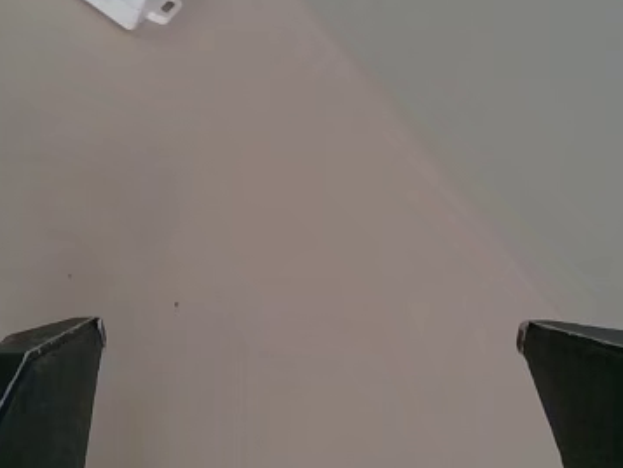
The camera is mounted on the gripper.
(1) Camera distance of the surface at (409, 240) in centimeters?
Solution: The surface at (409, 240) sits about 35.8 cm away.
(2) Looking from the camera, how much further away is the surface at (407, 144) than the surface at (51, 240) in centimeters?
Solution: The surface at (407, 144) sits 15.1 cm further back.
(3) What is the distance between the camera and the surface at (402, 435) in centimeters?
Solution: The camera is 28.9 cm from the surface at (402, 435).
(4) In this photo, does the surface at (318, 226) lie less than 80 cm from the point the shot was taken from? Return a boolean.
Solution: True
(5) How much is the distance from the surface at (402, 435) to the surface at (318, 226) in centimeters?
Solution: The distance is about 10.2 cm.
